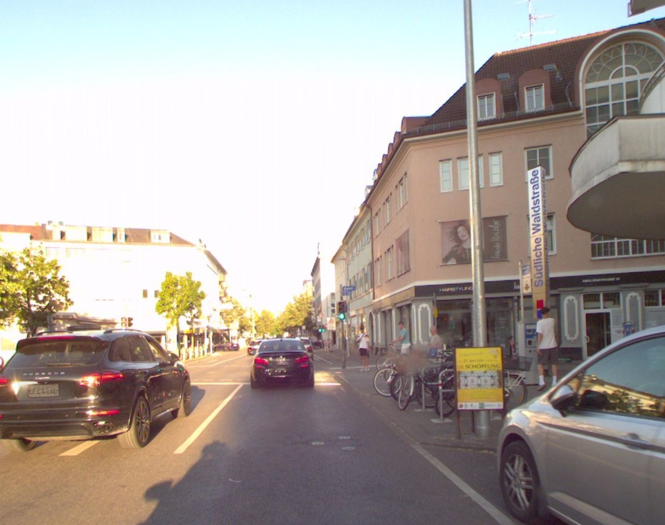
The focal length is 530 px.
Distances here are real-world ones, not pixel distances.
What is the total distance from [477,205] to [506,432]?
402 cm

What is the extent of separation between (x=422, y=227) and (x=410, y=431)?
19723 mm

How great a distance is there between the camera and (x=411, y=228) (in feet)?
90.7

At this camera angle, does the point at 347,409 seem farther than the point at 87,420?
Yes

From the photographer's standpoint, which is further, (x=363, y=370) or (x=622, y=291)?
(x=622, y=291)

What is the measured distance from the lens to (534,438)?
4030mm

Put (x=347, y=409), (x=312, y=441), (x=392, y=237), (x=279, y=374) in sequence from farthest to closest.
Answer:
1. (x=392, y=237)
2. (x=279, y=374)
3. (x=347, y=409)
4. (x=312, y=441)

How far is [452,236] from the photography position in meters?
26.5

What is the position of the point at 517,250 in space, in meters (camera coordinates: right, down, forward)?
(8.43, -0.39, 25.63)

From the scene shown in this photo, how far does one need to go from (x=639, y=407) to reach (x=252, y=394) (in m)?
11.5

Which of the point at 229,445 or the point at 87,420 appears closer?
the point at 87,420

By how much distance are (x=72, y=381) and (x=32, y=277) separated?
1106 inches

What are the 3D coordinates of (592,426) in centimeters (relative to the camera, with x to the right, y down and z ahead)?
(157, 100, 328)

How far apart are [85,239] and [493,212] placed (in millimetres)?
67984

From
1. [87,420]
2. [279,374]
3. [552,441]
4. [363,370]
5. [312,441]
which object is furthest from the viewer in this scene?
[363,370]

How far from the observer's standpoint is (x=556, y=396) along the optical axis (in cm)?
362

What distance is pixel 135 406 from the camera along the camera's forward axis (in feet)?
22.2

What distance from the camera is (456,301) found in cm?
2634

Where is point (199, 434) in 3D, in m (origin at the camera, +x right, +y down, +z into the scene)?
(-2.12, 2.68, 7.83)

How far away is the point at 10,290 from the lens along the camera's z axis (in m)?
19.7

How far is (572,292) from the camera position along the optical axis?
24758 mm

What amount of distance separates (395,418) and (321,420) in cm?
131

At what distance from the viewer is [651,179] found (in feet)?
28.8
